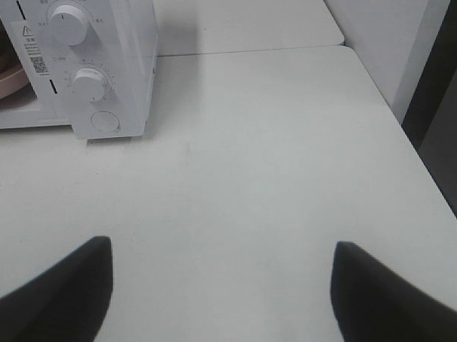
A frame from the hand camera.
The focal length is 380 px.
Question: Relative to where the hand is now, is the timer knob at pixel x=90, y=86 left or right?
Answer: Left.

Question: Left/right offset of the round button at pixel x=69, y=22 with respect to the end effector? Write numbers in words.
Answer: Left: fifteen centimetres.

Question: how far do the fingers have to go forward to get to the round button at pixel x=69, y=22
Write numbers in words.
Answer: Thirty-one centimetres.

Question: Along the line the hand is pointing, how far ahead of the fingertips does the timer knob at pixel x=90, y=86 lie? Write numbers in words.
Answer: Thirty-four centimetres.

